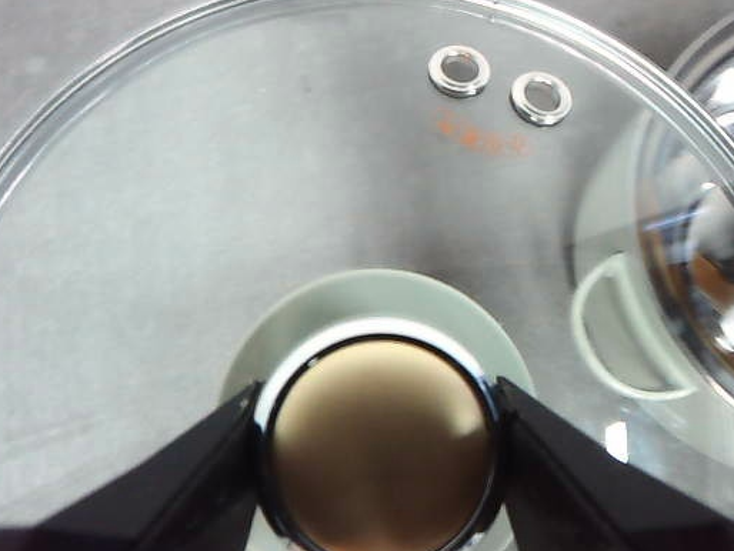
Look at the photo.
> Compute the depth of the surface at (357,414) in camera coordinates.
10.7 centimetres
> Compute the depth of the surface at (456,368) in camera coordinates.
10.8 centimetres
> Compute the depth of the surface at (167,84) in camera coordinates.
51.5 centimetres
